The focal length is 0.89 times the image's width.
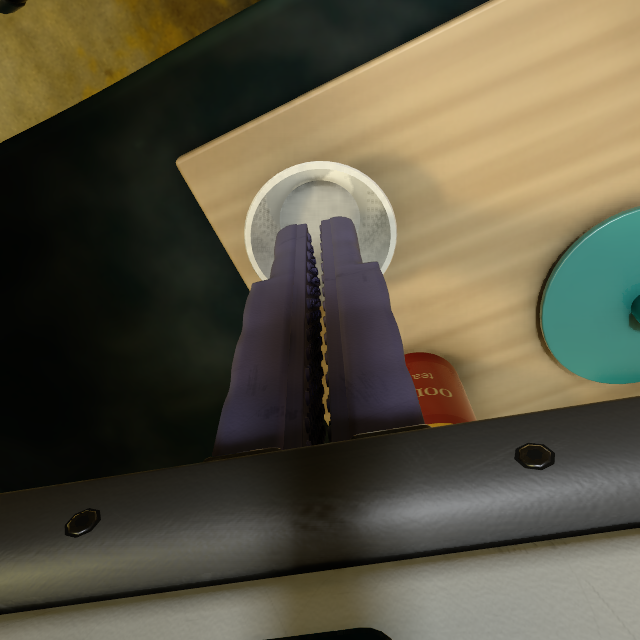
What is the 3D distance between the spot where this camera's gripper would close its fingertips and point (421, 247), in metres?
0.065

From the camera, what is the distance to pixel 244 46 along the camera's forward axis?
8.75 inches

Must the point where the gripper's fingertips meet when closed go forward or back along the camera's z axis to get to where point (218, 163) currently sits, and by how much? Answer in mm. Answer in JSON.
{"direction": "forward", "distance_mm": 28}

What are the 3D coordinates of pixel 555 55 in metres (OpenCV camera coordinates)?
(0.089, -0.100, 0.218)

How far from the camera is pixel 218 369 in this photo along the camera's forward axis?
292 mm

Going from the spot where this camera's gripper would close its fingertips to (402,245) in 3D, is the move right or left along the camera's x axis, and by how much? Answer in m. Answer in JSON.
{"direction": "right", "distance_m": 0.036}

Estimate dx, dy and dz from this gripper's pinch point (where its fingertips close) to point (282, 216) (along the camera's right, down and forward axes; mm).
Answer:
(-15, -18, 29)

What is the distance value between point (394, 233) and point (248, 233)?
5.5 cm

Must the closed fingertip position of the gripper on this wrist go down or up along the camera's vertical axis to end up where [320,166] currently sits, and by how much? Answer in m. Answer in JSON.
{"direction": "up", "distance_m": 0.030}

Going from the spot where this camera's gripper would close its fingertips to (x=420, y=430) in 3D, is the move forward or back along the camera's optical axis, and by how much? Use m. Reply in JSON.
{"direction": "back", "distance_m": 0.128}

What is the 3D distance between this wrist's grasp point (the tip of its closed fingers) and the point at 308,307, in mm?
60

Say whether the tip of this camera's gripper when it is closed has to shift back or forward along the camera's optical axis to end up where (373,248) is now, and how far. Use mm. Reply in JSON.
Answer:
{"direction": "forward", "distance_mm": 22}

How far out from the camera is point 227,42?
0.727ft

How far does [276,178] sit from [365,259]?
50 mm

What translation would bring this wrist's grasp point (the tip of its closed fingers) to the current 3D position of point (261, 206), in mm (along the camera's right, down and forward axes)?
(-22, -18, 8)

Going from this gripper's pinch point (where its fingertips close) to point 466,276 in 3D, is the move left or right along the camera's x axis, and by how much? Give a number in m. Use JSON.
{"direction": "right", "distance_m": 0.066}

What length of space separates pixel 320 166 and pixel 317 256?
1.91 inches

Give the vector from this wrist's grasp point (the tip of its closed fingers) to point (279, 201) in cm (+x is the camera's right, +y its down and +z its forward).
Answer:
(-1.6, -2.3, 2.1)

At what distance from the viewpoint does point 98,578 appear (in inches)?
2.63

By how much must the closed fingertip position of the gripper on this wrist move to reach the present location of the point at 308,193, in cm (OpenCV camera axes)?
(-0.5, -2.7, 2.5)
